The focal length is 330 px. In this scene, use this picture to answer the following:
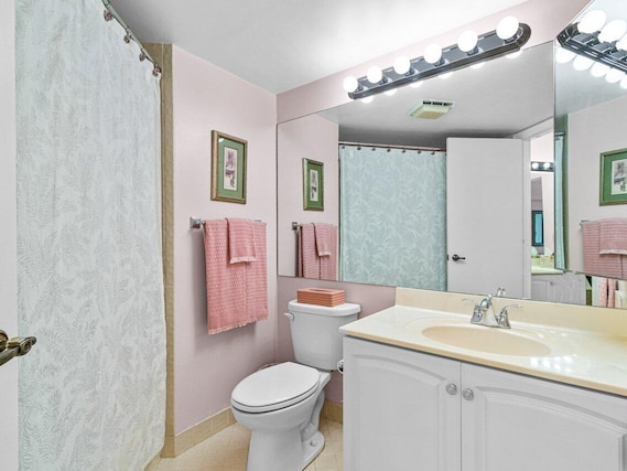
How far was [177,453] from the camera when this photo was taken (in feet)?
5.84

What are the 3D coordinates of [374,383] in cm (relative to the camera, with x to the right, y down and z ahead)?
(24, 58, 130)

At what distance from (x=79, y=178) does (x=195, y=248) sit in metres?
0.86

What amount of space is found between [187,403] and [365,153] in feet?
5.75

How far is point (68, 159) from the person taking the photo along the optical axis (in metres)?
1.02

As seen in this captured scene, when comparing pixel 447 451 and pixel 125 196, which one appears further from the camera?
pixel 125 196

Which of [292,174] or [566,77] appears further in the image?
[292,174]

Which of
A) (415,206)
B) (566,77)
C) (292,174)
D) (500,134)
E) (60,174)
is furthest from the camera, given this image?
(292,174)

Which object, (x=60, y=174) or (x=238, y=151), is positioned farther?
(x=238, y=151)

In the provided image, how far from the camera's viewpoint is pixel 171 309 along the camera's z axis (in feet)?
5.76

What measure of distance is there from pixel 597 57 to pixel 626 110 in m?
0.28

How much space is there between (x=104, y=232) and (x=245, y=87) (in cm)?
138

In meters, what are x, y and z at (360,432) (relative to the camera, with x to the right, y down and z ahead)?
(0.20, 0.80, 1.34)

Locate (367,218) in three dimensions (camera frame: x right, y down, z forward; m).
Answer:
(0.33, -0.10, 2.02)

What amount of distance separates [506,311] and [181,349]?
162cm

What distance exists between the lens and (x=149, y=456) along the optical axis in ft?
4.89

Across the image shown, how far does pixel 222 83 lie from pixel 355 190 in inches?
40.8

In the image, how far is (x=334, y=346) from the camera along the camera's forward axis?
1.86m

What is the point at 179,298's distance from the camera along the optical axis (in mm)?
1796

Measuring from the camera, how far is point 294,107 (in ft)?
7.50

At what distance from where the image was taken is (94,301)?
3.72 feet

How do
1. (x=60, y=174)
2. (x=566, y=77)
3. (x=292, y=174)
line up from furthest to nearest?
1. (x=292, y=174)
2. (x=566, y=77)
3. (x=60, y=174)

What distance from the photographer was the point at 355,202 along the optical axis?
205cm
